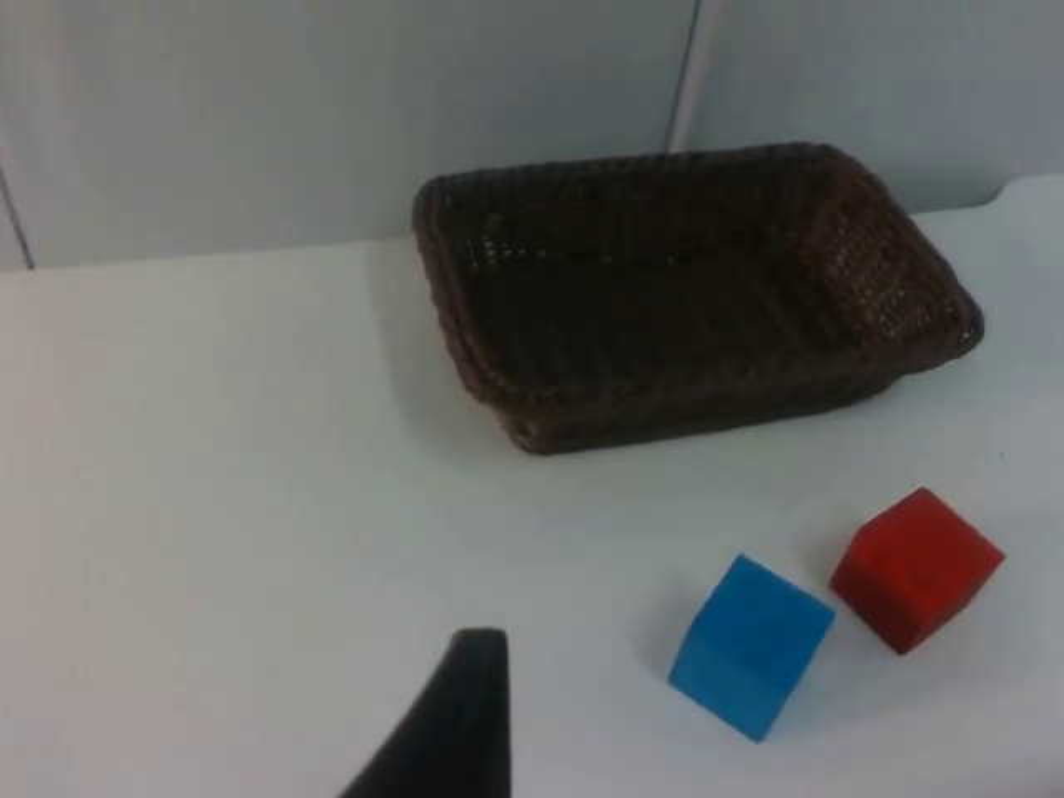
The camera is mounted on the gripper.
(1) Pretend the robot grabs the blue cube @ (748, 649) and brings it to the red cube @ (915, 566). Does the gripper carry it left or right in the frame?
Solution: right
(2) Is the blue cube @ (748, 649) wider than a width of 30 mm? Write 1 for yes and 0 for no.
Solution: 1
